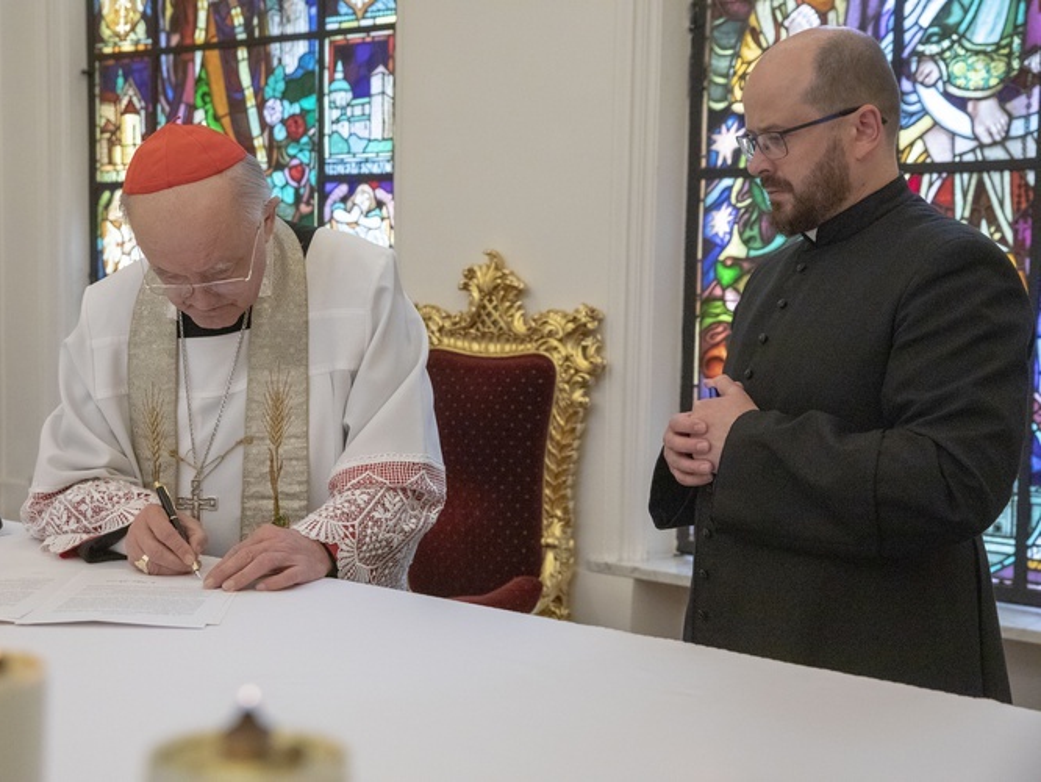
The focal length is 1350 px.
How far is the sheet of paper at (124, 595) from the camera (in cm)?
238.9
